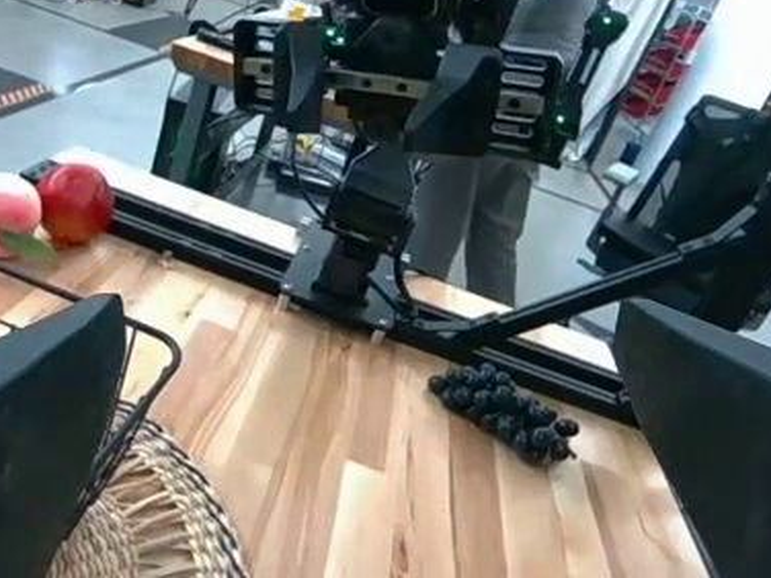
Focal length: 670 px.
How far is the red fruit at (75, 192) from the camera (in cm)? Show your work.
Physical size ≈ 8.1 cm
Opposite edges: (72, 165), (82, 242)
Size in pixels = √((82 - 72)² + (242 - 165)²) = 78 px
Depth = focal length · physical size / size in pixels = 670 · 8.1 / 78 = 69.6 cm
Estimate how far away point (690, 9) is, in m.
4.637
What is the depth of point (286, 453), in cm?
52.6
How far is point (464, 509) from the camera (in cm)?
53.1
